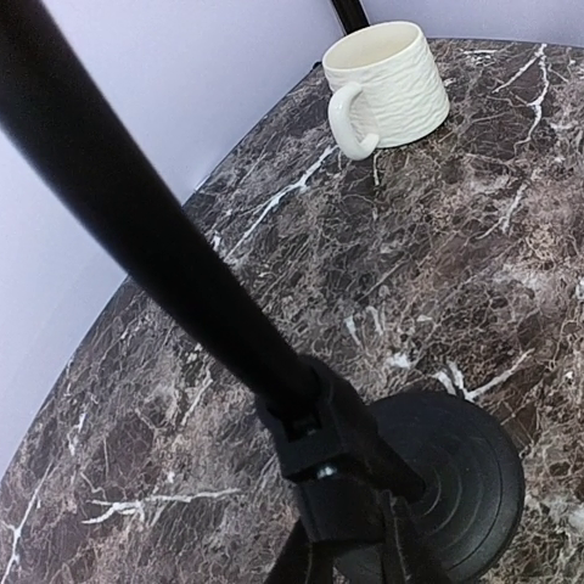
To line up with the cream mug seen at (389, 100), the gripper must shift right.
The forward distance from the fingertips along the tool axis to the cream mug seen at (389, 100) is 289 mm.
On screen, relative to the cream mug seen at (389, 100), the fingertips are lower.
